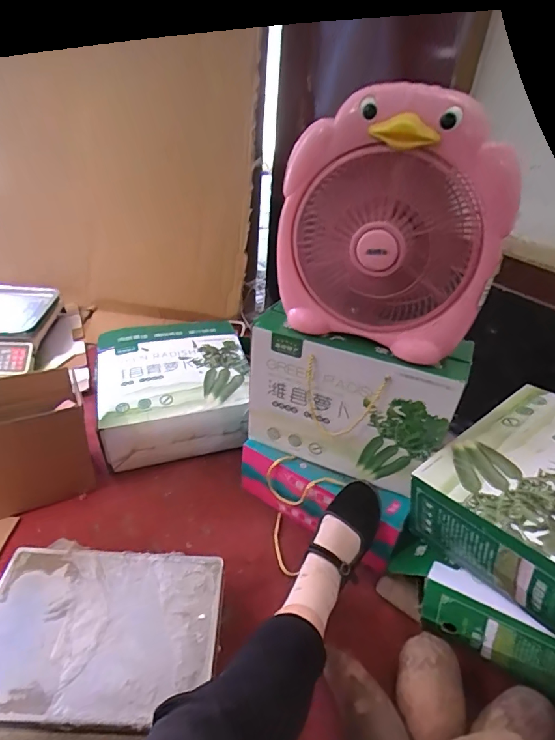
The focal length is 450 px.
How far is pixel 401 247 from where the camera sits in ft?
2.093

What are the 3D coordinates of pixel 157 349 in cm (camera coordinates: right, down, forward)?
(-30.4, -5.2, 113.7)

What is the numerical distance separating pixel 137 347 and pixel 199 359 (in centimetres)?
17.2

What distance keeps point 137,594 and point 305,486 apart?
338 millimetres

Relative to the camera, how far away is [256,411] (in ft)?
2.913

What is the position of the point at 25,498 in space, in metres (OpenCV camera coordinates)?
(-0.493, 0.250, 0.879)

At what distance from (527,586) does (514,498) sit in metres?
0.115

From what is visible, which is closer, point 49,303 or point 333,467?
point 333,467

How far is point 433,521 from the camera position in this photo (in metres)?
0.717

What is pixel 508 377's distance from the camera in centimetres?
96.1

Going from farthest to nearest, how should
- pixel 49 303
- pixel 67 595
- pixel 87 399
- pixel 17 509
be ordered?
pixel 49 303 > pixel 87 399 > pixel 17 509 > pixel 67 595

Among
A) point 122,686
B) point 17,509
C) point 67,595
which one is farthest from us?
point 17,509

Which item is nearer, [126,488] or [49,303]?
[126,488]

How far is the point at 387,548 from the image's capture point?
33.13 inches

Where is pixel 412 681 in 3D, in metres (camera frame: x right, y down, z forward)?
(0.193, 0.447, 0.646)

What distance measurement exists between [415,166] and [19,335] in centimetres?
113.2

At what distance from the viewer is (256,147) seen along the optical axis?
3.976ft

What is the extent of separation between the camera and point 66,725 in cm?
55.9

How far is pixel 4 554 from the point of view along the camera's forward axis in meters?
0.830

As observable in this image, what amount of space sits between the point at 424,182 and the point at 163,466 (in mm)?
776

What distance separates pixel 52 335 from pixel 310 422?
98.2cm

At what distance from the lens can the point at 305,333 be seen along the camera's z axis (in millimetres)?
762
